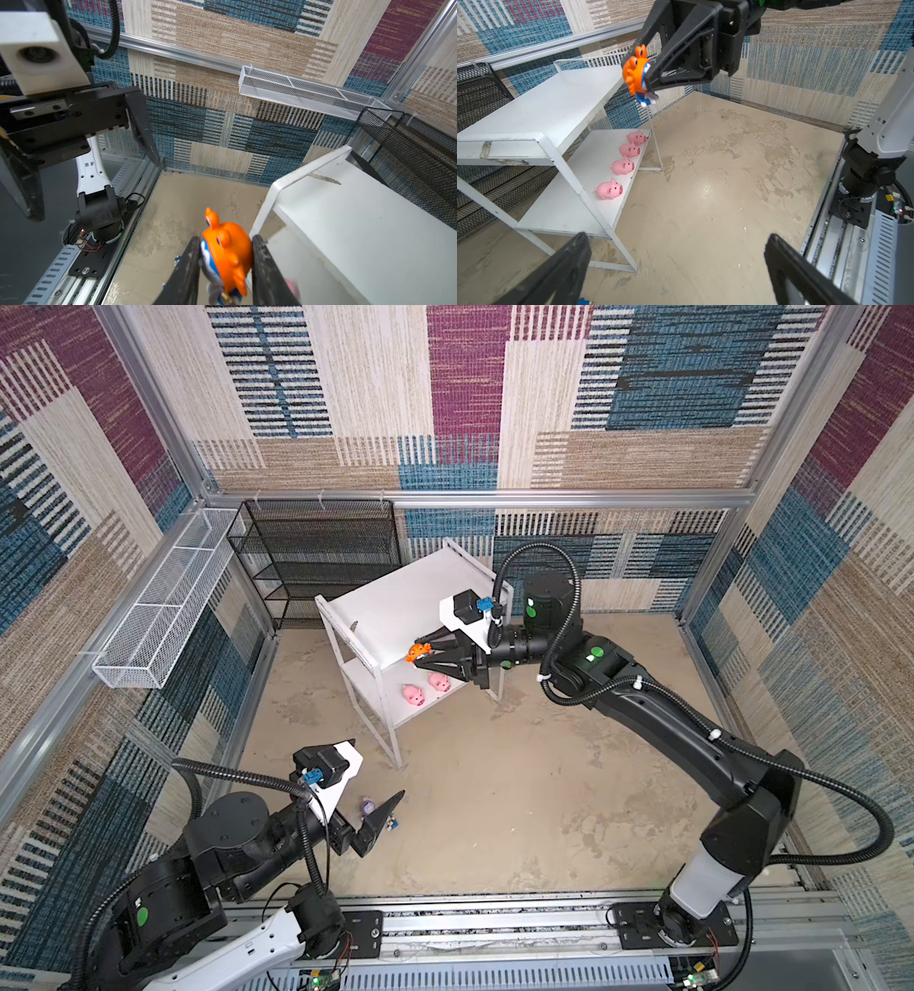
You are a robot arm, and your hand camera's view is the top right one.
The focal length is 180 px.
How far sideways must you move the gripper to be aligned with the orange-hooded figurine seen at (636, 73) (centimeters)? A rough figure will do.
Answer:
The left-right offset of the orange-hooded figurine seen at (636, 73) with respect to the end effector is 3 centimeters left.
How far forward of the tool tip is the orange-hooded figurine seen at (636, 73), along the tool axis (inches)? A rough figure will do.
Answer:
In the pointing direction, the distance still to close between the jaws and the orange-hooded figurine seen at (636, 73) is 4 inches.
